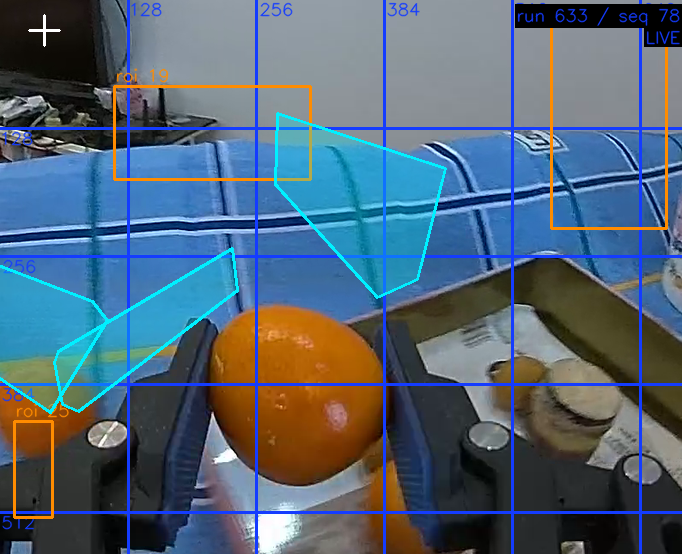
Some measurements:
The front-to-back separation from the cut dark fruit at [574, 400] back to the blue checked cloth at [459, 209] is 0.126 m.
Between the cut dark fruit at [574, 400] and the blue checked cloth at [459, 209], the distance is 0.157 m.
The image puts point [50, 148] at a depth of 1.331 m.
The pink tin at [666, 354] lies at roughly 0.211 m from the camera.
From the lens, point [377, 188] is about 0.315 m away.
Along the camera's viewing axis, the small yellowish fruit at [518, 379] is 0.225 m out.
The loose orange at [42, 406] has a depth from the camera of 0.184 m.
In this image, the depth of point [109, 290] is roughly 0.265 m.
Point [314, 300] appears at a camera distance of 0.290 m.
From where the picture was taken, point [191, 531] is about 0.178 m away.
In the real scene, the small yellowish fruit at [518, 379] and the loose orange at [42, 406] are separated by 0.201 m, point to point.
